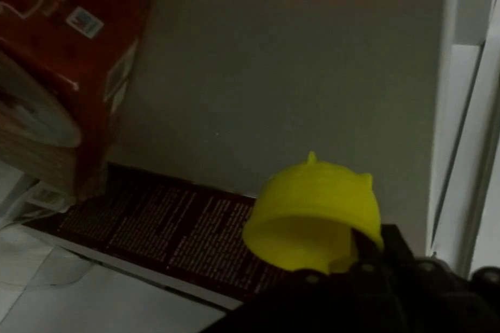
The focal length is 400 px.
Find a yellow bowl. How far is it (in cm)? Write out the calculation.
Pixel: (314, 185)
Endpoints: (259, 196), (384, 243)
Span in pixels = √((384 - 259)² + (243 - 196)²) = 134 px
Physical span ≈ 5.2 cm
Depth = focal length · physical span / span in pixels = 400 · 5.2 / 134 = 15.5 cm
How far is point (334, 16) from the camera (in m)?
0.138
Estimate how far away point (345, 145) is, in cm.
20.3
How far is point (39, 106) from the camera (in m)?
0.162
